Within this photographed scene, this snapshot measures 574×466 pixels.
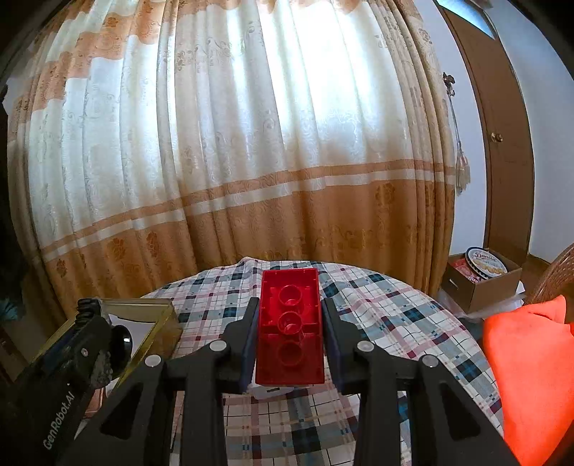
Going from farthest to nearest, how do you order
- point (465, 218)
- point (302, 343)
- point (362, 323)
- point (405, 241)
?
1. point (465, 218)
2. point (405, 241)
3. point (362, 323)
4. point (302, 343)

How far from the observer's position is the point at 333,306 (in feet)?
0.346

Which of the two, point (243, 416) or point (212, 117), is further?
point (212, 117)

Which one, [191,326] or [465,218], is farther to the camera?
[465,218]

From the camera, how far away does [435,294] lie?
749 mm

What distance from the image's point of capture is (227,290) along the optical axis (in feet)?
1.230

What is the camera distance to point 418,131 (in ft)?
1.809

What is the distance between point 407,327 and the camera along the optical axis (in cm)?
21.9

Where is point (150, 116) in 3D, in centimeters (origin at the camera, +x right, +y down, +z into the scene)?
(-42.4, -39.8, 48.3)

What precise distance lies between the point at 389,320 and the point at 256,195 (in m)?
0.461

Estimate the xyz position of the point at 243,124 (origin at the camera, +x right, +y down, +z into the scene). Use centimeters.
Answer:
(-12.3, -32.9, 51.9)

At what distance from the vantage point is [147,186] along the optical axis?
560 millimetres

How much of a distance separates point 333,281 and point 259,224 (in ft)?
1.056

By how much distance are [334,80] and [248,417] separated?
79.9 centimetres

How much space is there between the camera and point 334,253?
2.382ft

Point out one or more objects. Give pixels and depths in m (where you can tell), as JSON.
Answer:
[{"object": "orange cushion", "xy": [531, 376]}, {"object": "round counter", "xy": [413, 323], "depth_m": 0.223}, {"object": "red building brick", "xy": [289, 323], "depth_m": 0.106}, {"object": "biscuit tin", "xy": [484, 272]}, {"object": "brown door", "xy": [502, 143]}]

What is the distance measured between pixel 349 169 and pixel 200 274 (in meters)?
0.518

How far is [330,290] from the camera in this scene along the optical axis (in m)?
0.333
